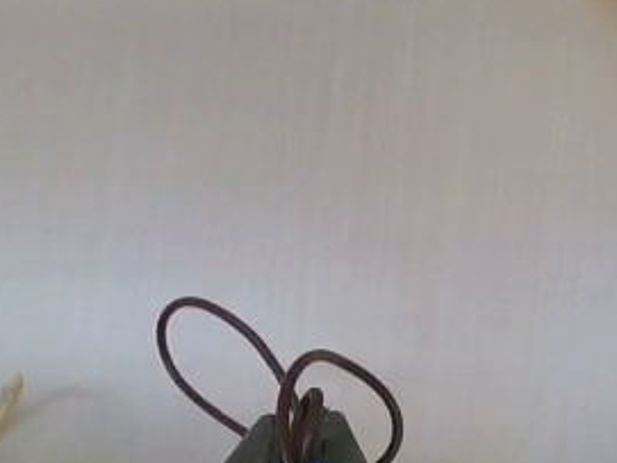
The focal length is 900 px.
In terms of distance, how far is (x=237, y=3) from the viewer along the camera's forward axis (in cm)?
26.7

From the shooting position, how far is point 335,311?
24.4 centimetres

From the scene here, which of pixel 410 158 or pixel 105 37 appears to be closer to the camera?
pixel 410 158

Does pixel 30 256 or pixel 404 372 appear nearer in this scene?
pixel 404 372

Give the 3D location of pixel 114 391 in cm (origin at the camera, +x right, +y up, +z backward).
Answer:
(-5.4, -4.4, -24.8)

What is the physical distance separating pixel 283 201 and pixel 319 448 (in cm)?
13.6

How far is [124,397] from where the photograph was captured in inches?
9.75

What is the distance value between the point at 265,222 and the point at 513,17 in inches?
3.52

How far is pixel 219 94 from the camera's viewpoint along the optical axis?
0.860ft

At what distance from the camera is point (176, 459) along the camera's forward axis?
242mm

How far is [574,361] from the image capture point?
233mm

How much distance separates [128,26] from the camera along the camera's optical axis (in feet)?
0.888

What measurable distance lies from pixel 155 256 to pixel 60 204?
0.108 feet

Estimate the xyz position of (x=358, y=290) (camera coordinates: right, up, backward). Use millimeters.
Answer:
(14, -16, -245)

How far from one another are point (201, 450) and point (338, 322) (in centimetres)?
5.1

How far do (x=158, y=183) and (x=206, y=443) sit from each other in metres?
0.074

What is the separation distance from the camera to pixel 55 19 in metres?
0.274

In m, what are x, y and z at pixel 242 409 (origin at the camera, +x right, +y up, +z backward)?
(-0.018, -0.048, -0.242)

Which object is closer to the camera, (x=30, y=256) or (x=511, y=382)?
(x=511, y=382)

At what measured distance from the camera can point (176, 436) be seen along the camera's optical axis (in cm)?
24.3

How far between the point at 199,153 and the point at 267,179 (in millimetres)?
21
